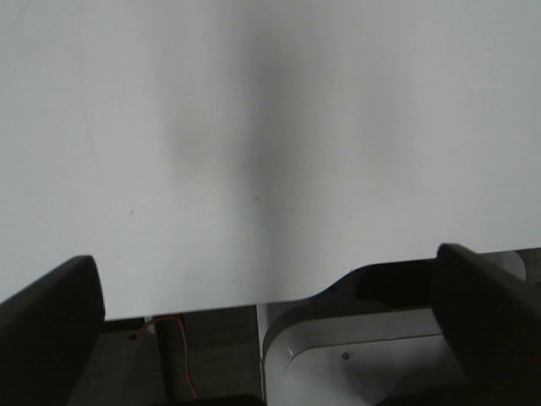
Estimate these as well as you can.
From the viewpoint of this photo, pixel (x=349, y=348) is 53.1 cm away.
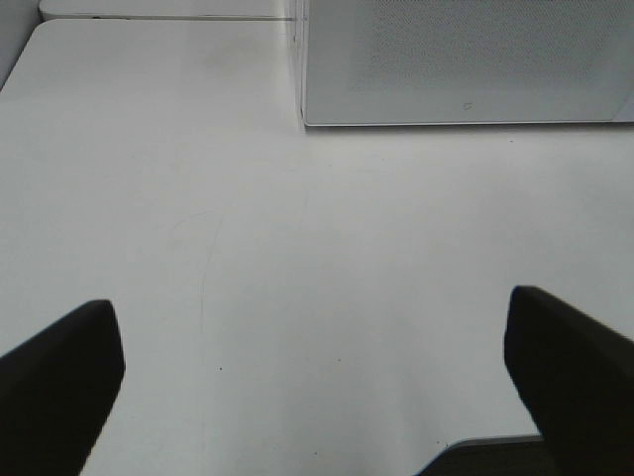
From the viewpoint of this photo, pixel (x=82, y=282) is 41.1 cm away.
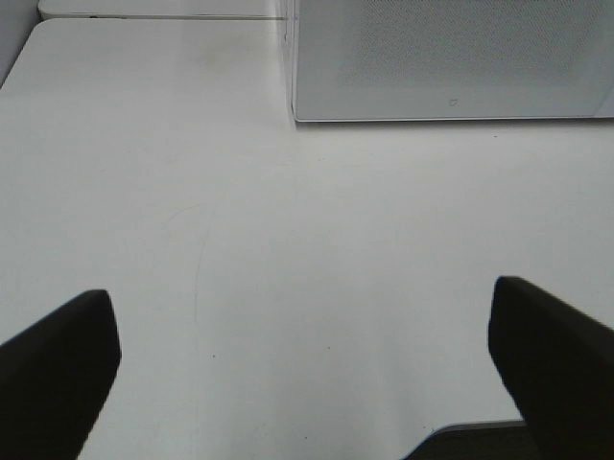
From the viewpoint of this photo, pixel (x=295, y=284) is 41.6 cm away.
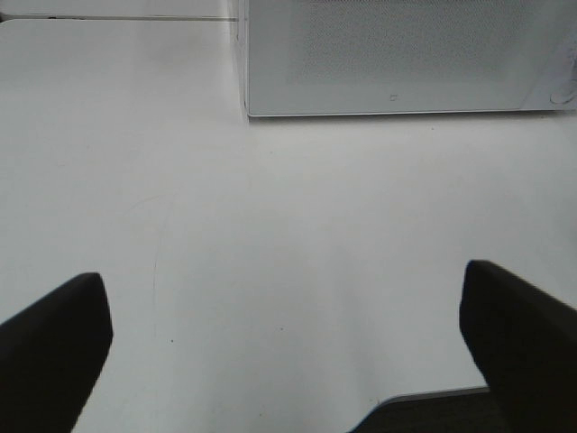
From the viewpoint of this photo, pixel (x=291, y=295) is 40.2 cm away.
